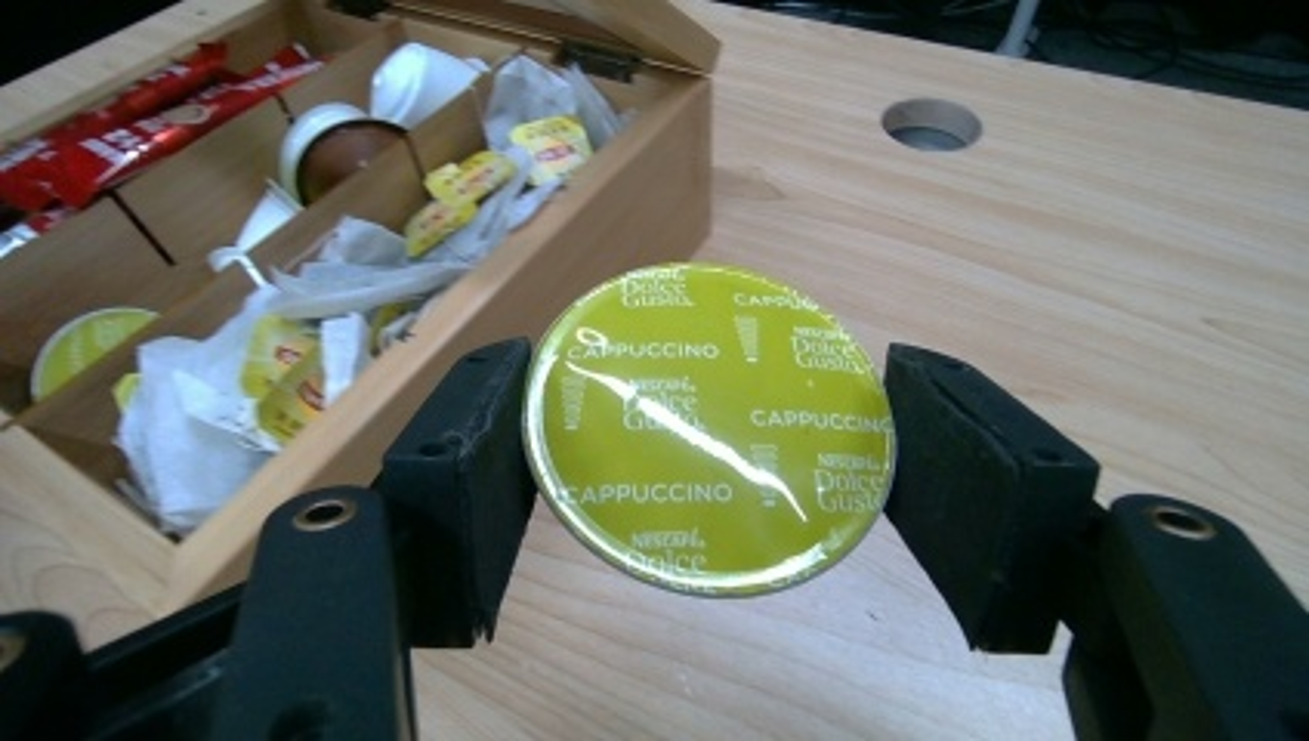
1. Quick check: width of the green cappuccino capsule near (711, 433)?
Maybe 46mm.
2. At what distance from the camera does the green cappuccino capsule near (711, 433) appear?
Looks like 80mm.
